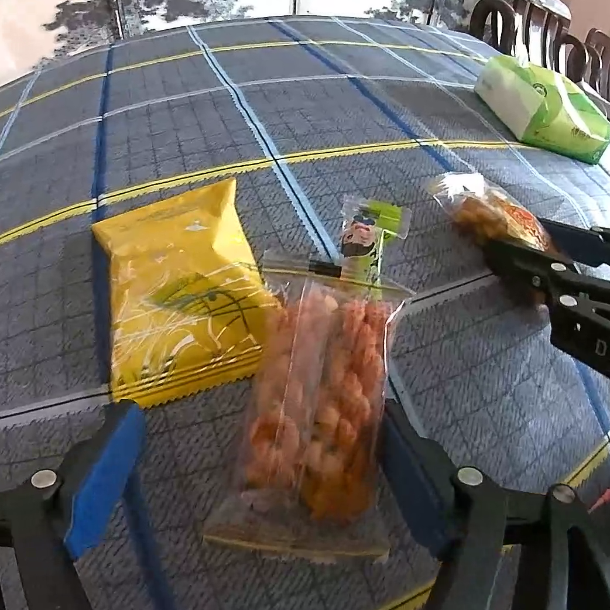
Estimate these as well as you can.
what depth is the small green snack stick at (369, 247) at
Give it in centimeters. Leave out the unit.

14.0

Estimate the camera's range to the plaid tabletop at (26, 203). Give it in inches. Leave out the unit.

7.3

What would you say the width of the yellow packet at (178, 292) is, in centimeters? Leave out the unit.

6.0

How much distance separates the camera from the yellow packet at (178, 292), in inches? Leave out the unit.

5.2

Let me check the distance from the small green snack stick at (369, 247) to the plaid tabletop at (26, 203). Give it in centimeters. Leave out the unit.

20.1

